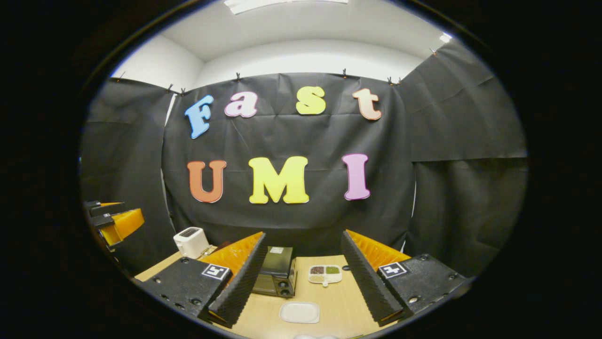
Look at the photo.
Input: Would the point at 302,168 be more than 40cm from the camera in this shot?
Output: Yep
Input: Guess how far the point at 223,255 is from the lens. Report lengths in cm. Round it.
Output: 9cm
Input: Please compute the straight-line distance between the point at 336,180 and the divided food dish at pixel 324,274. Report lengths in cm. Round it.
Output: 61cm
